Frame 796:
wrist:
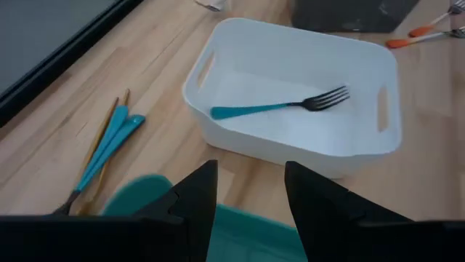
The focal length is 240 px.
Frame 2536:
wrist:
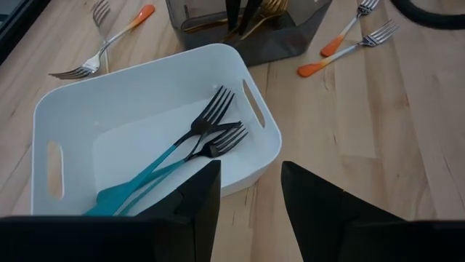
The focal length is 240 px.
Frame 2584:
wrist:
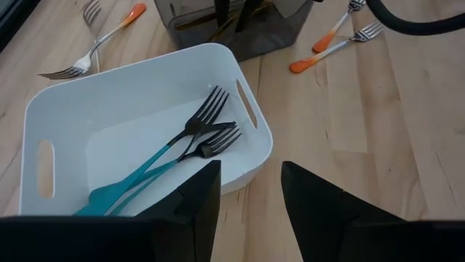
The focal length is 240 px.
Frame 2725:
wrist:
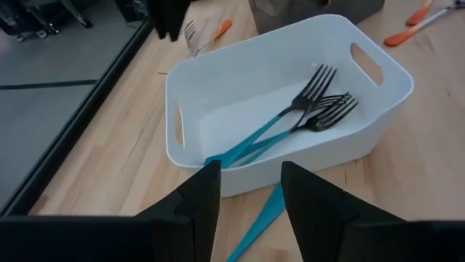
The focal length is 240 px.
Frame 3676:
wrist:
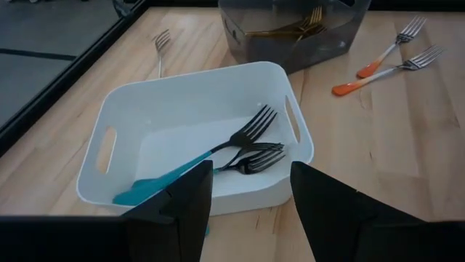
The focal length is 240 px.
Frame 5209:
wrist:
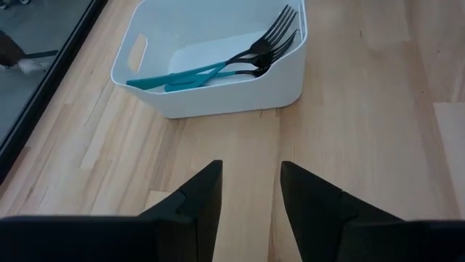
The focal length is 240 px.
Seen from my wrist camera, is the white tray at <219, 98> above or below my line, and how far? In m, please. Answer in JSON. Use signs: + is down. {"down_m": -0.006}
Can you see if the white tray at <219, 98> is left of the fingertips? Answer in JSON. {"answer": true}
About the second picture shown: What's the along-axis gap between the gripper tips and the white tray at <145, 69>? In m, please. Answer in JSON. {"answer_m": 0.145}
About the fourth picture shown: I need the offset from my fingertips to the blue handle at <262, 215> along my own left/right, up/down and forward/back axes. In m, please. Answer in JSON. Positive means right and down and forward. {"right_m": 0.017, "down_m": 0.089, "forward_m": 0.081}
